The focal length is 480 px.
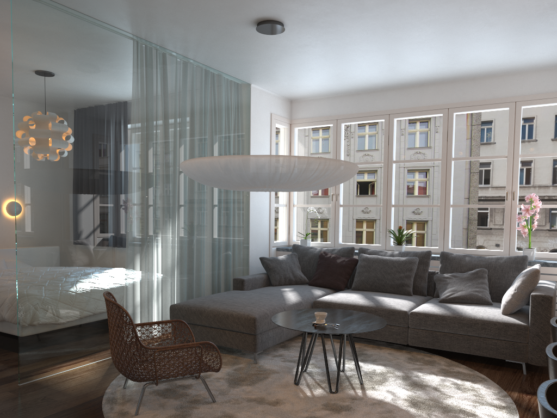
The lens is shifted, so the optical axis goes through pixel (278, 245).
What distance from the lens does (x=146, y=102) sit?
4339mm

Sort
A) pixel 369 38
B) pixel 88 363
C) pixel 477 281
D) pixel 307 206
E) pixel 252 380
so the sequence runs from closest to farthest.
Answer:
pixel 252 380, pixel 88 363, pixel 369 38, pixel 477 281, pixel 307 206

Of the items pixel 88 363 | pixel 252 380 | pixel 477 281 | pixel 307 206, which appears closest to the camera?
pixel 252 380

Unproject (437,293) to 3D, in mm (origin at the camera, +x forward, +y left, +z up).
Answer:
(4892, -1618, -492)

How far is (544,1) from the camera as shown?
3.44 metres

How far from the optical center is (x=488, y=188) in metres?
56.1

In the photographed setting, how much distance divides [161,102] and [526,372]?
12.9 feet

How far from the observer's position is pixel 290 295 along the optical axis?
480 cm

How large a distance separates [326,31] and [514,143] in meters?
2.49

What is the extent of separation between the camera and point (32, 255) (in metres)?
3.49

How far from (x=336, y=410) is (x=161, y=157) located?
9.19 feet

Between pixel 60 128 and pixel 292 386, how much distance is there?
8.47 feet

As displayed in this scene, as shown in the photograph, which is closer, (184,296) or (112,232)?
(112,232)

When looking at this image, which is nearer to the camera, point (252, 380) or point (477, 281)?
point (252, 380)

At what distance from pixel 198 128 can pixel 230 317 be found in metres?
2.07

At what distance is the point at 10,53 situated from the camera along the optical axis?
4.71 metres

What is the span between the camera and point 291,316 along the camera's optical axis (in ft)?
12.0

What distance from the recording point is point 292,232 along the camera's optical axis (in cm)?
660

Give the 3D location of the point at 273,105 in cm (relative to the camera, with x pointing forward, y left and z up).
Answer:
(616, 6, 178)

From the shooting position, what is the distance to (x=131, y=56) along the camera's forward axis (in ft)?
13.7

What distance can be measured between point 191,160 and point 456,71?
321 cm

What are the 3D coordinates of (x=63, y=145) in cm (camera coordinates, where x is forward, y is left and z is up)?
(366, 164, 76)

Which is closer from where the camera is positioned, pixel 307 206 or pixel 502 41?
pixel 502 41
